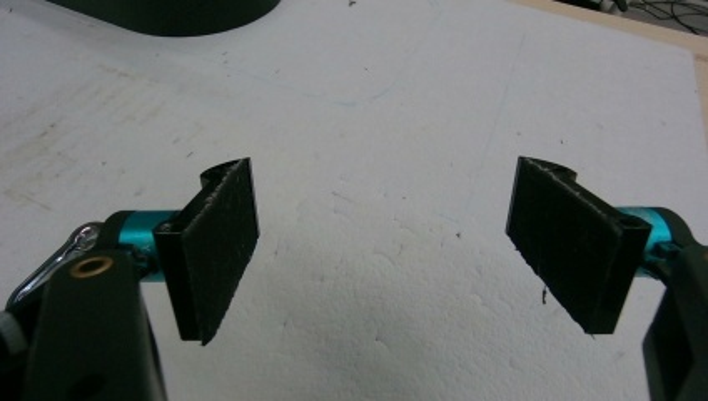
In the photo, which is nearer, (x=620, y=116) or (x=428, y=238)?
(x=428, y=238)

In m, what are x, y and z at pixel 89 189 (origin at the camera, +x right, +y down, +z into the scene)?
(-0.133, -0.005, 0.181)

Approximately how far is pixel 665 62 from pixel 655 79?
0.028 metres

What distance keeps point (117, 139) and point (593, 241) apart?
0.227 m

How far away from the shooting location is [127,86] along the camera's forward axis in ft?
0.760

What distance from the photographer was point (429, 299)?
0.154m

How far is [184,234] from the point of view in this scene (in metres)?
0.071

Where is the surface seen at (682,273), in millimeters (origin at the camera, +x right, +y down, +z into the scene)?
(62, 14, 68)

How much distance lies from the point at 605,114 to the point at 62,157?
0.323 metres

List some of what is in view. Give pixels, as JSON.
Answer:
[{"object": "clip", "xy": [75, 241]}]

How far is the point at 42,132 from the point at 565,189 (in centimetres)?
25.8

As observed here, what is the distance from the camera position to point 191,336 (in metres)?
0.076

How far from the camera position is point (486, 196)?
18.8cm

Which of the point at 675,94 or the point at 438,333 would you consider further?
the point at 675,94

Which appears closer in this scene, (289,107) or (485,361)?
(485,361)

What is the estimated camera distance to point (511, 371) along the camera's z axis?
137 millimetres

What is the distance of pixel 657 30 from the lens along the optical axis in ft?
0.995

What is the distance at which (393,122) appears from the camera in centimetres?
22.0
